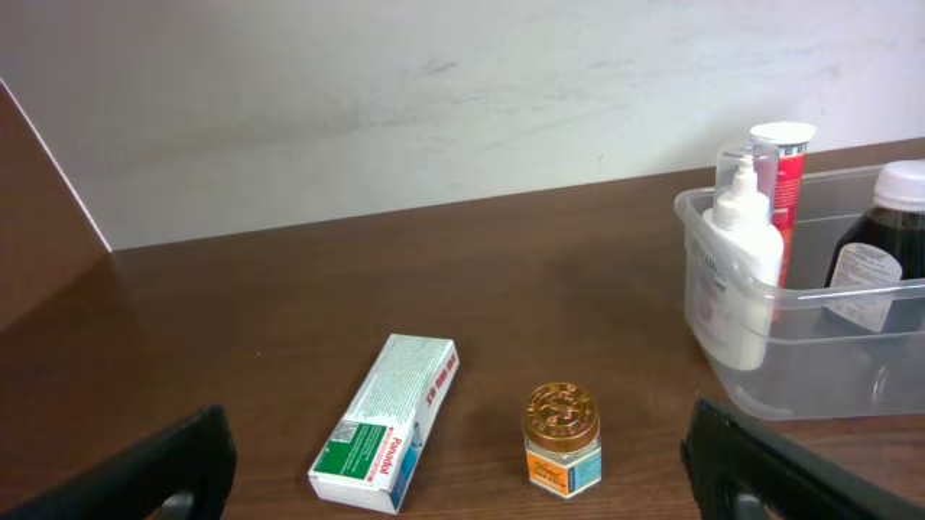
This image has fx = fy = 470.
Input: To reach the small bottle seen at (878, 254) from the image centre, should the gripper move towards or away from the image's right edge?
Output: Towards
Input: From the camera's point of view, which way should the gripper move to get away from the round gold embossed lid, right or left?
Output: Left
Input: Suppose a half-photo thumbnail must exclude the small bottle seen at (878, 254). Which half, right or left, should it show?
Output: Left
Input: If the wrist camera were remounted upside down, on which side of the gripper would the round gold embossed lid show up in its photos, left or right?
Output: Left
